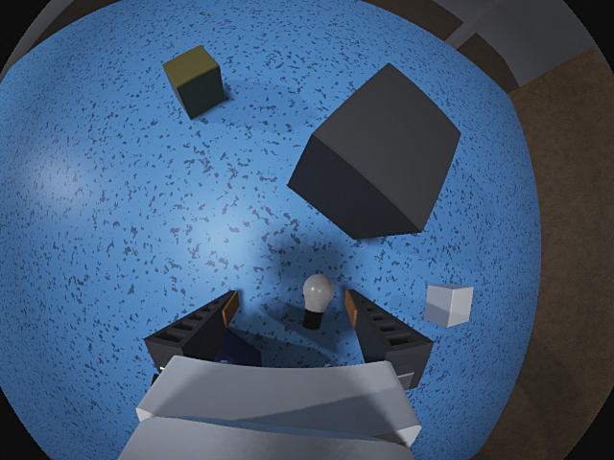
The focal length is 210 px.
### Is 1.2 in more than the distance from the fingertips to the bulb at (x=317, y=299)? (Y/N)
Y.

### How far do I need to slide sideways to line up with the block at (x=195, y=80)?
Around 2.7 in to the left.

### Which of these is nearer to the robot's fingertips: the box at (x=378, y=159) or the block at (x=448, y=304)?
The box sits closer.

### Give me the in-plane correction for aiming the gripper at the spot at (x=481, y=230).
Correction is 9.3 in to the right and 1.3 in up.

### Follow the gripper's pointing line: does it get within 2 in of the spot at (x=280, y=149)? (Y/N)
N.

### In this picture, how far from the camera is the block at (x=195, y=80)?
The camera is 4.4 in from the block at (x=195, y=80).

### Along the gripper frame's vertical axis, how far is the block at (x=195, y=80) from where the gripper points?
It's 6.0 in up.

